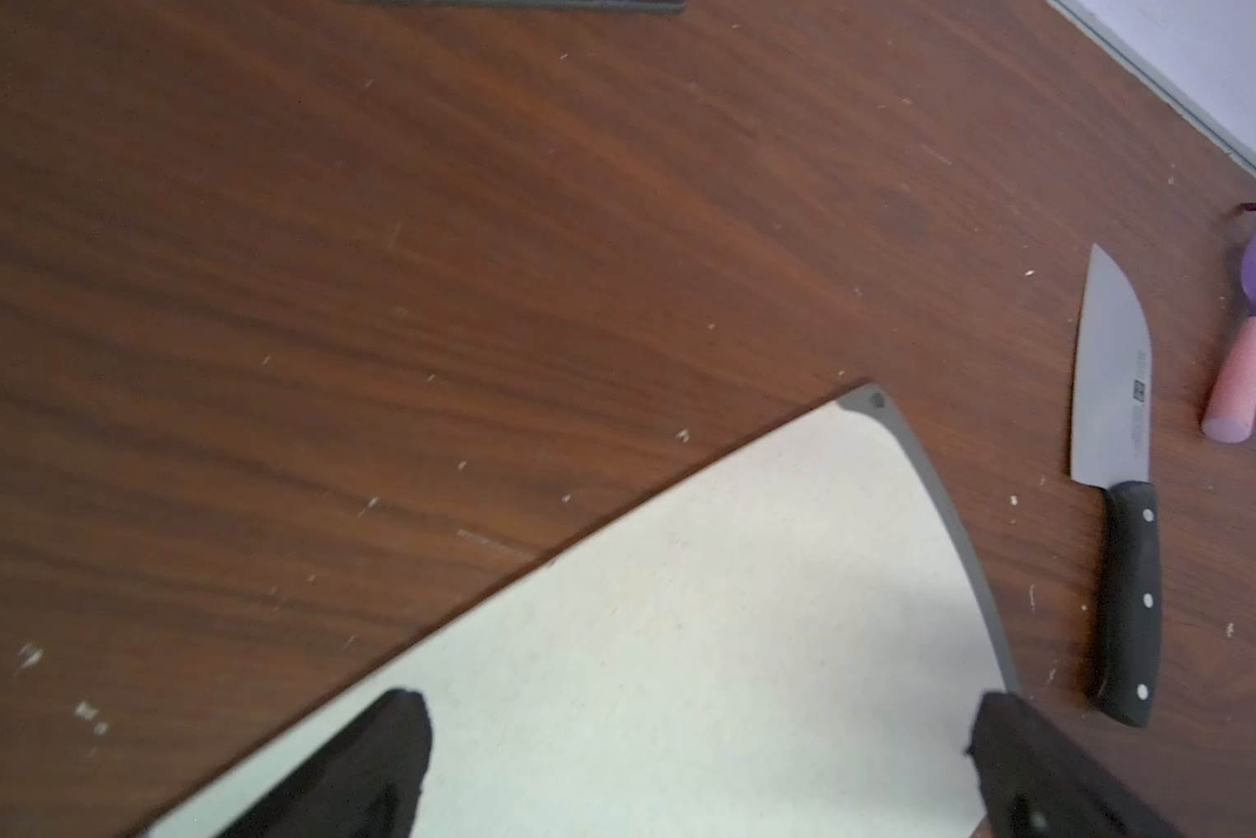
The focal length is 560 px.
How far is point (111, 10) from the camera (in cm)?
18.0
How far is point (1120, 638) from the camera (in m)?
0.31
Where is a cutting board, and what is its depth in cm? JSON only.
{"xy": [734, 674], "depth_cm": 22.8}
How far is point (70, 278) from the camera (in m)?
0.17
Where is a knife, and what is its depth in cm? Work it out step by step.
Position in the image: (1108, 461)
Endpoints: (1103, 250), (1124, 722)
Apparent size = √((1124 - 1103)² + (722 - 250)²) = 472 px
Real size ≈ 26.8 cm
Distance = focal length · real size / apparent size = 560 · 26.8 / 472 = 31.8 cm
